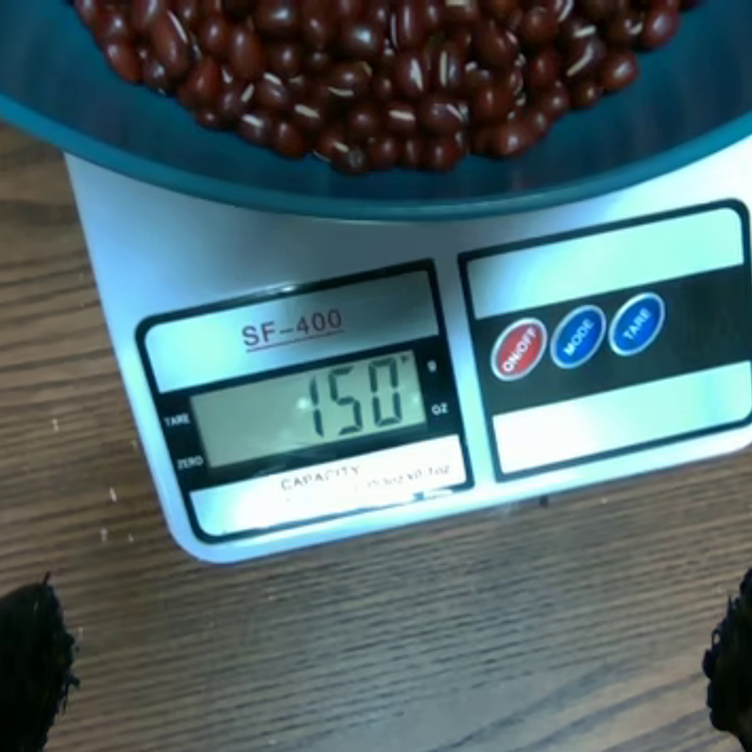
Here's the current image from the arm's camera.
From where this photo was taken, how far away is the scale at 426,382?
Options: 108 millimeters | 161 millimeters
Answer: 161 millimeters
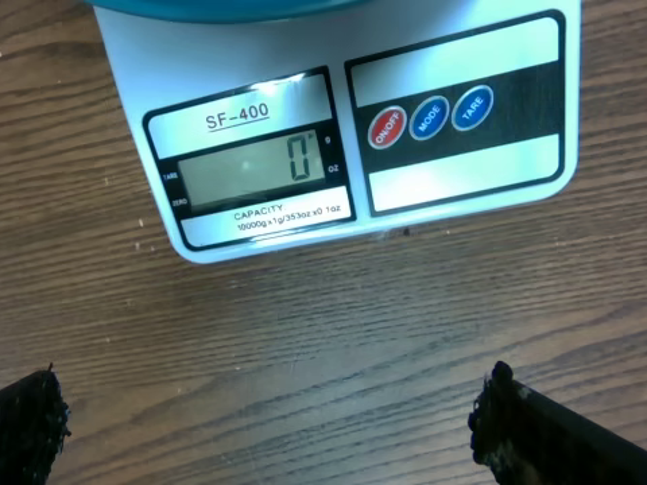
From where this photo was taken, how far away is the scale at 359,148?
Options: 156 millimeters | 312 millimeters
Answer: 156 millimeters
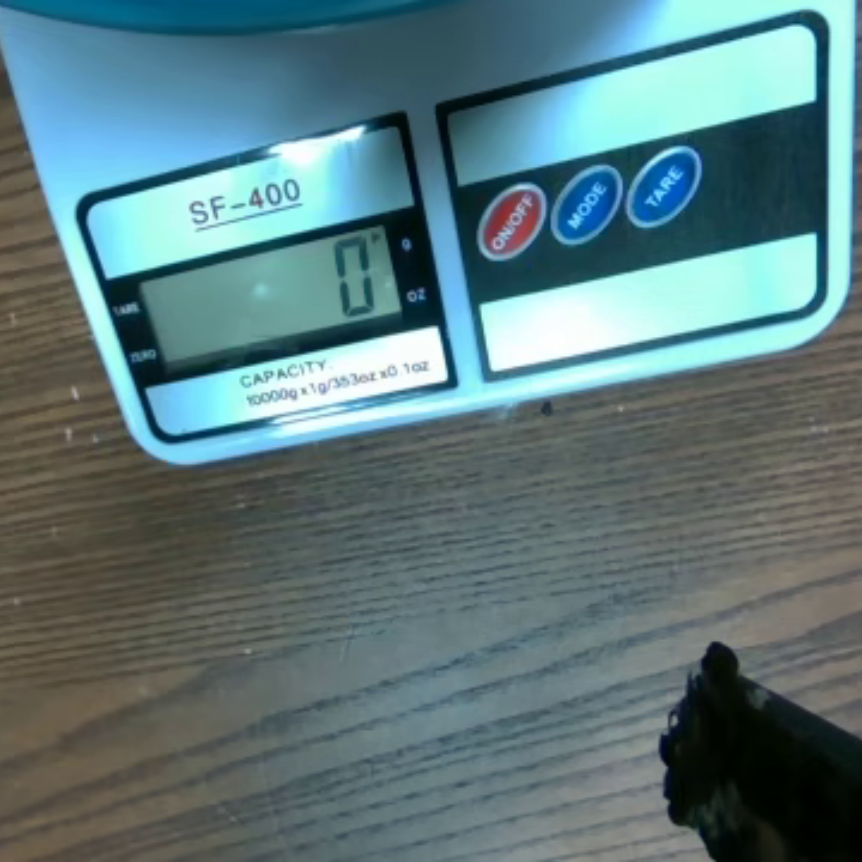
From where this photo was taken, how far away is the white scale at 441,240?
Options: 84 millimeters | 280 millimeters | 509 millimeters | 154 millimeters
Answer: 154 millimeters
